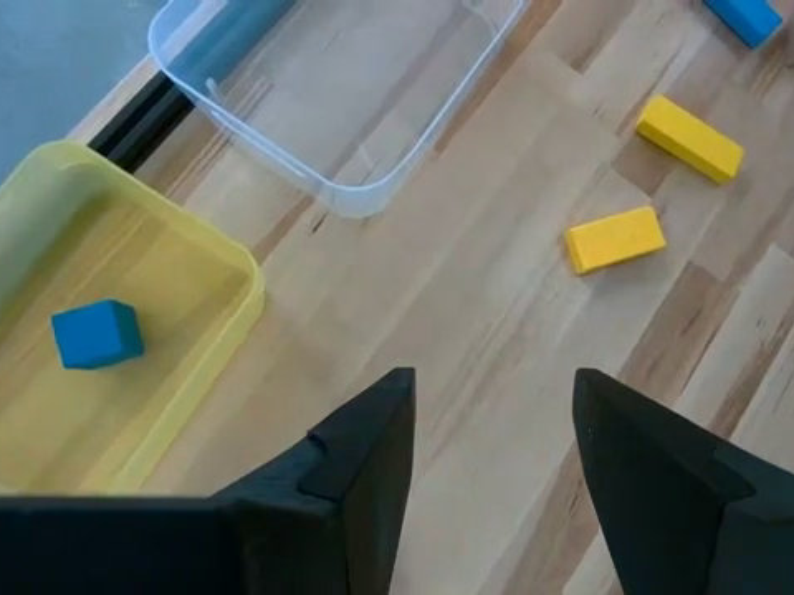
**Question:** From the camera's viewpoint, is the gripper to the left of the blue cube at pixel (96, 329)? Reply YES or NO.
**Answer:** NO

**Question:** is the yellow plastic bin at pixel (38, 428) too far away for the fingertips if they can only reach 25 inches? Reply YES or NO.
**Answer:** NO

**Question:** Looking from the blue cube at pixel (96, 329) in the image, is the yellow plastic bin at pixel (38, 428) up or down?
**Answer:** Down

